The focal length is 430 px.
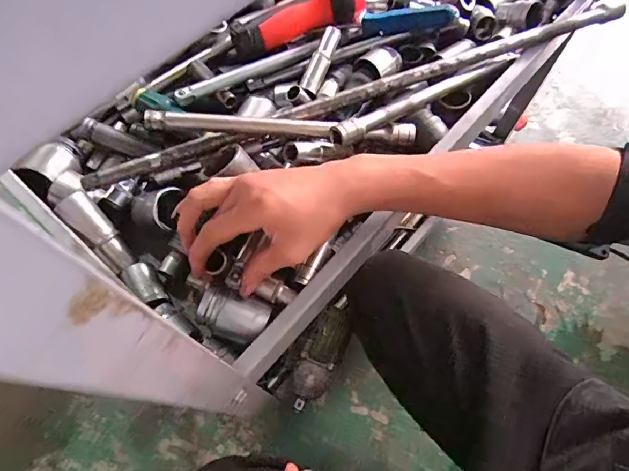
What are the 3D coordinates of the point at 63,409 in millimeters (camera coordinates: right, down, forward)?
(-422, 293, 717)

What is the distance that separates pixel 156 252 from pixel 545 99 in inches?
42.59

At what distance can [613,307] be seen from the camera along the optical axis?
83.4 cm

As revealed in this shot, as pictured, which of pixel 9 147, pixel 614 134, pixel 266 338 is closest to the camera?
pixel 266 338

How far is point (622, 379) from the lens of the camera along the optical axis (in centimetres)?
76.7

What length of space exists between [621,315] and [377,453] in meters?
0.548

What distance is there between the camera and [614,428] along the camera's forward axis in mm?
418

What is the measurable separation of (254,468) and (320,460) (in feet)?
0.916

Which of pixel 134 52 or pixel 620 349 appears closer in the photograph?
pixel 134 52

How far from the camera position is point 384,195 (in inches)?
12.49

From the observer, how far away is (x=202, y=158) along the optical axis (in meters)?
0.409

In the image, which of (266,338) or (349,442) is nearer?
(266,338)

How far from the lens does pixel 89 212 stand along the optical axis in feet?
1.242

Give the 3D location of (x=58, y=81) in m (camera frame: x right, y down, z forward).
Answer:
(-0.431, -0.259, 0.717)

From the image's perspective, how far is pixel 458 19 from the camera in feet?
1.593

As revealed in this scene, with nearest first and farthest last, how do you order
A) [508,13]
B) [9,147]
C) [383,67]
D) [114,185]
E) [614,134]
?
[114,185], [383,67], [508,13], [9,147], [614,134]

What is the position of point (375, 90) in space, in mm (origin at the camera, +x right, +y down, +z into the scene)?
(62, -146, 430)

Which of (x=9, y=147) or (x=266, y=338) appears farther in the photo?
(x=9, y=147)

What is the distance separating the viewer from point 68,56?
68.9 cm

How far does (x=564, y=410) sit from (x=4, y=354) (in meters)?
0.961

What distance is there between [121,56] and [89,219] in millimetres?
432

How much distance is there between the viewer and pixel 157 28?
2.118ft

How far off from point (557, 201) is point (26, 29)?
76.3 centimetres
